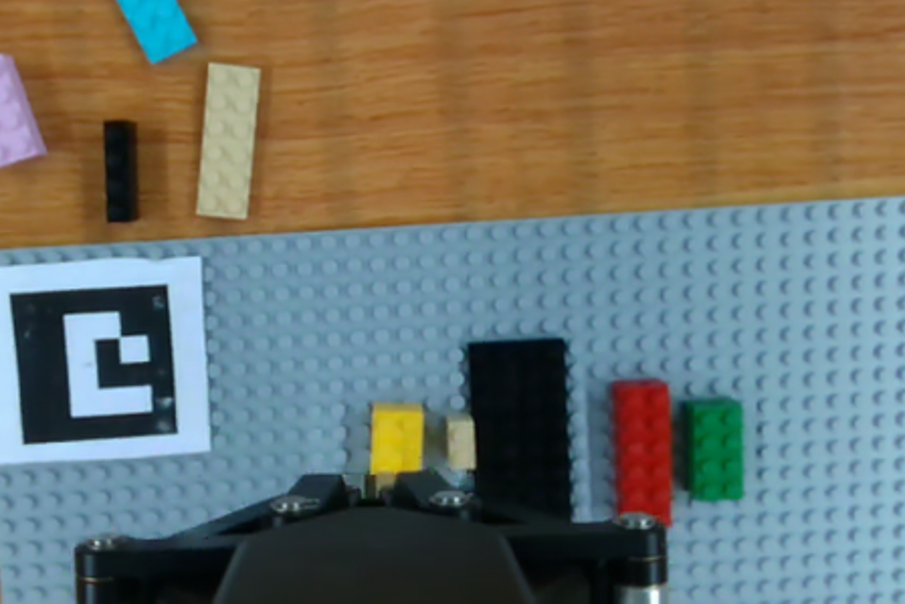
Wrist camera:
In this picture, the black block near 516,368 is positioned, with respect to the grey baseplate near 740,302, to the left.
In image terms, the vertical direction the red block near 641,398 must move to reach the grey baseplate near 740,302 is up.
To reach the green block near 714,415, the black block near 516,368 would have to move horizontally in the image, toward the right.
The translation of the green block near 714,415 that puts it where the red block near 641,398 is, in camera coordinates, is 0.024 metres to the left, 0.005 metres up and 0.001 metres back.
